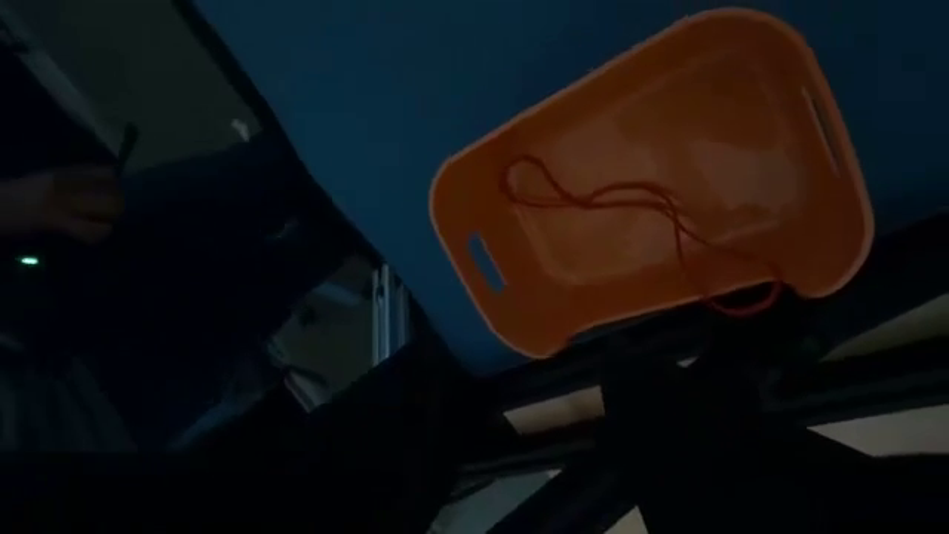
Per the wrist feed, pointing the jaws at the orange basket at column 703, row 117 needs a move up.
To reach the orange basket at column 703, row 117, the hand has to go right.
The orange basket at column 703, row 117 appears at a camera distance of 20.1 cm.
